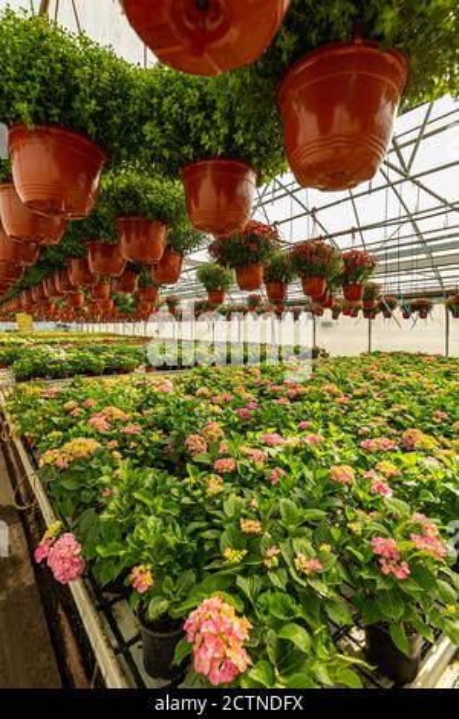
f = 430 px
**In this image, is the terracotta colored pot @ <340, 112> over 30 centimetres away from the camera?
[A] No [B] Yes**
[B]

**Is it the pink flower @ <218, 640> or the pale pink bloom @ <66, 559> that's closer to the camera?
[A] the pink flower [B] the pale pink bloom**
[A]

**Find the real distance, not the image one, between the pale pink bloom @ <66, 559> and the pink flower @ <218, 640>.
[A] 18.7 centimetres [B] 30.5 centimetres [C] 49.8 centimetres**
[C]

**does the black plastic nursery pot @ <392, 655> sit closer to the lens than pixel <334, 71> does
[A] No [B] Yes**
[A]

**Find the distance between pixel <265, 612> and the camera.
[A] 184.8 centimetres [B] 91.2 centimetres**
[B]

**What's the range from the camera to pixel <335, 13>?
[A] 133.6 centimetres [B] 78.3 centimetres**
[B]

